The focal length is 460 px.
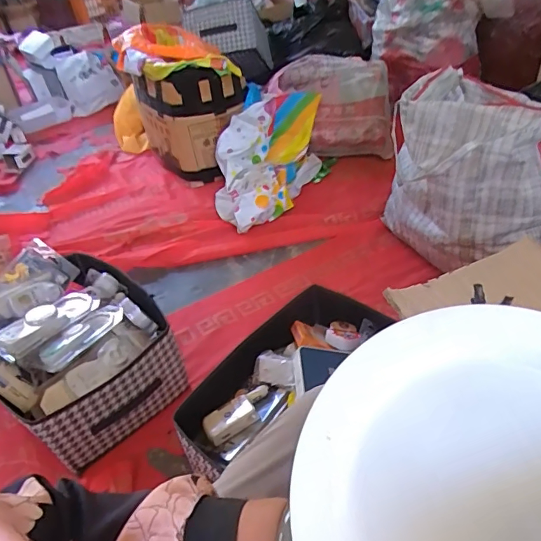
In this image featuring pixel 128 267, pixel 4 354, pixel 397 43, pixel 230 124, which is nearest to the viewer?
pixel 4 354

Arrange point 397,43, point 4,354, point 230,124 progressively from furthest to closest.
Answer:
point 397,43, point 230,124, point 4,354

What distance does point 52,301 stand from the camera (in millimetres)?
1059

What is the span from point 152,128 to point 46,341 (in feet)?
3.67

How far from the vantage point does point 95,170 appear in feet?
6.33

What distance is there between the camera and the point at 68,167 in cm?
200.6

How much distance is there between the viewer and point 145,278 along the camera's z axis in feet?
4.56

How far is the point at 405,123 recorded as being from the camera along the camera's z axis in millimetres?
1023

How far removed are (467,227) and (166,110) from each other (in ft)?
3.71

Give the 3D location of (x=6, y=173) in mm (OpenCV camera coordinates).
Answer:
(-1162, -426, 2126)

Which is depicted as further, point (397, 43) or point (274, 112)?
point (397, 43)

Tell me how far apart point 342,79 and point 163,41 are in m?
0.75

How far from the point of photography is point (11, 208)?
1.94 meters

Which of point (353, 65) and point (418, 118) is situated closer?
point (418, 118)

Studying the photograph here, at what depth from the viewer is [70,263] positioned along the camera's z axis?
3.828 ft

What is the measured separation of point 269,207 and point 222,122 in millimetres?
426

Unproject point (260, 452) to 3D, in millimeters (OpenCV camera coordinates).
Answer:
(-9, 164, 412)

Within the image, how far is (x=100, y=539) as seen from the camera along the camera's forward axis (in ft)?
0.95

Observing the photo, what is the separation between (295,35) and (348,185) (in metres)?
0.98

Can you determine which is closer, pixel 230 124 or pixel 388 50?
pixel 230 124

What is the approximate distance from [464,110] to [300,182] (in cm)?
71.1

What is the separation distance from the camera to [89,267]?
1.14 meters

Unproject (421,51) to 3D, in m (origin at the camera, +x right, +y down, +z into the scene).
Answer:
(0.590, -0.851, 1.817)
